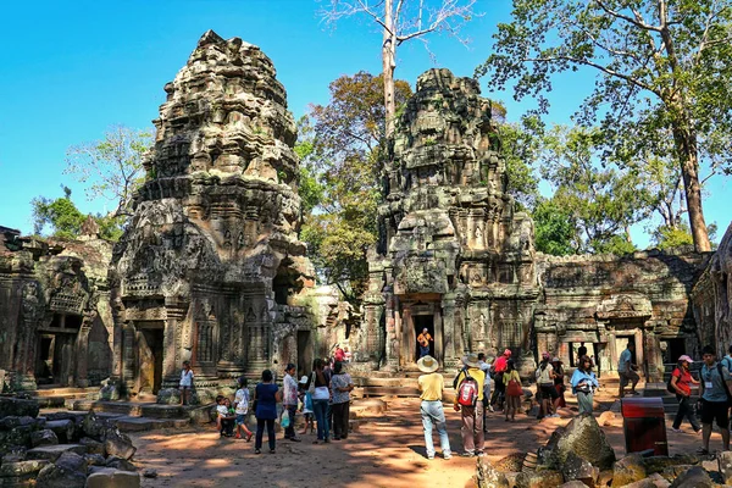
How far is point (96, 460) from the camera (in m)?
7.395
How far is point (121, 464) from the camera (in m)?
7.395
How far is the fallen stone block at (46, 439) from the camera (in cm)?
792.6
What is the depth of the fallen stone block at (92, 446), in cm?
815.6
